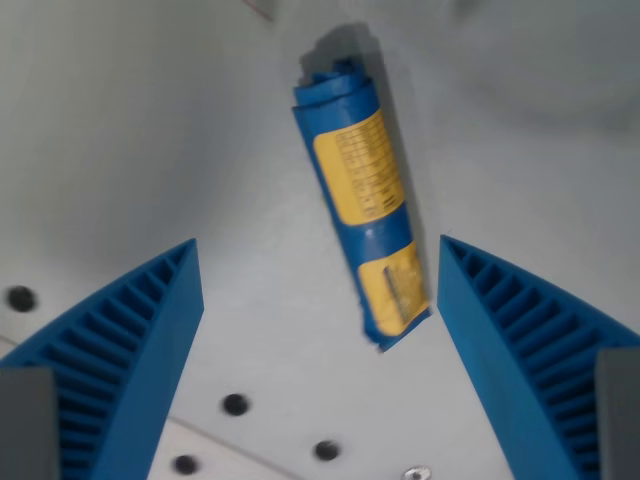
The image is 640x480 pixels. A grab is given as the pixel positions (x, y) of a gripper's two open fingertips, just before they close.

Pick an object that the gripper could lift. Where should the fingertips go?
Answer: [[312, 223], [426, 191]]

